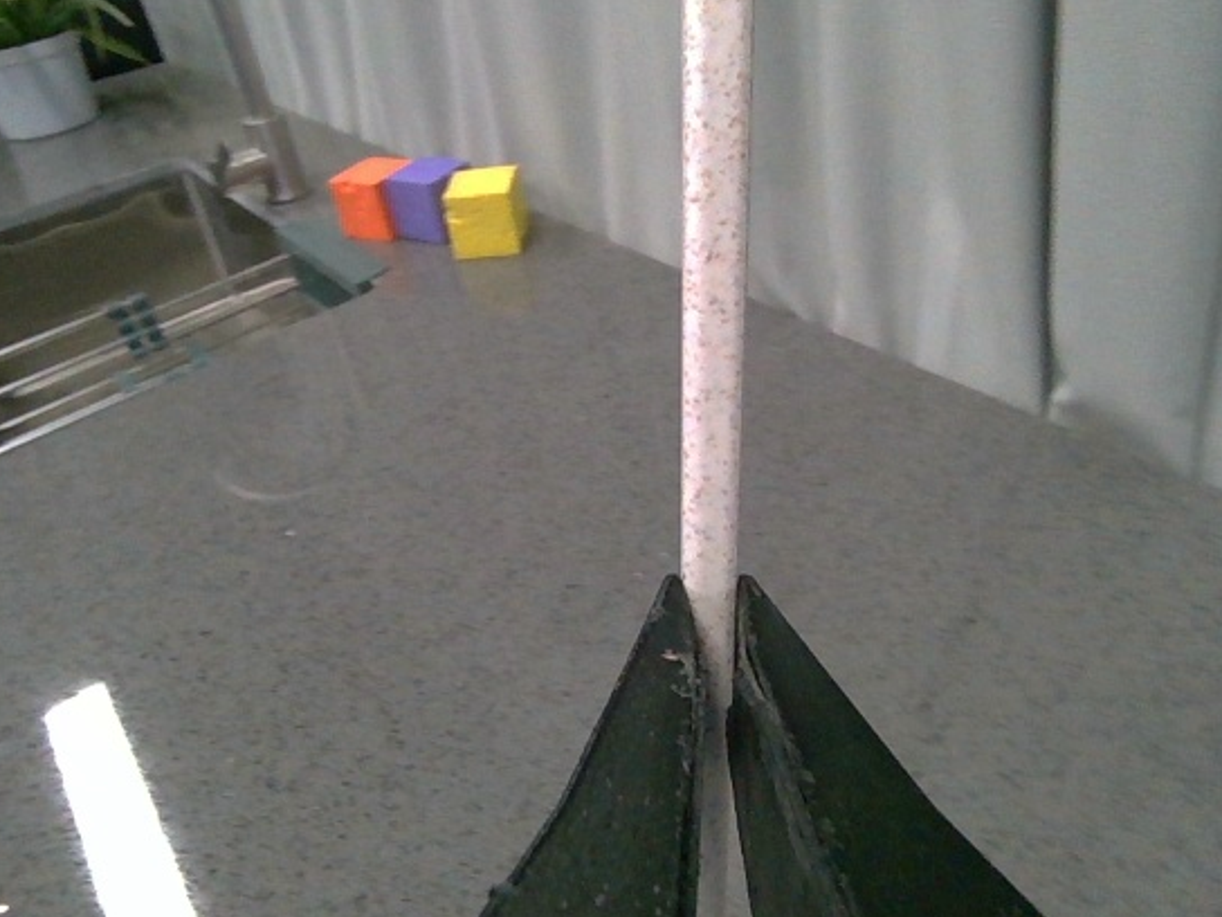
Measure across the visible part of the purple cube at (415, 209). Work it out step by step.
Actual size: about 8.2 cm
Edges: (408, 239), (429, 159)
Apparent size = sqrt((429 - 408)^2 + (239 - 159)^2) = 83 px
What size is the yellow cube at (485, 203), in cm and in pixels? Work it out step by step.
Actual size: about 8.0 cm
Edges: (481, 169), (491, 254)
Apparent size = sqrt((491 - 481)^2 + (254 - 169)^2) = 86 px
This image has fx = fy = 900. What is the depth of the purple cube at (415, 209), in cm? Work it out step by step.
Depth = focal length * actual size / apparent size = 900 * 8.2 / 83 = 88.9 cm
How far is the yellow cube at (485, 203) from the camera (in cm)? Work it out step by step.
Depth = focal length * actual size / apparent size = 900 * 8.0 / 86 = 83.7 cm
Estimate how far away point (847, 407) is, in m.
0.57
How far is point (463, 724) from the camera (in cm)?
40.5
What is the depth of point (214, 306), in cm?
90.1
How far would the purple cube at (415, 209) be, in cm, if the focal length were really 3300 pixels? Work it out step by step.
Depth = focal length * actual size / apparent size = 3300 * 8.2 / 83 = 326.0 cm
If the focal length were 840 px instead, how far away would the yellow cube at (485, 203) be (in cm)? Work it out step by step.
Depth = focal length * actual size / apparent size = 840 * 8.0 / 86 = 78.1 cm
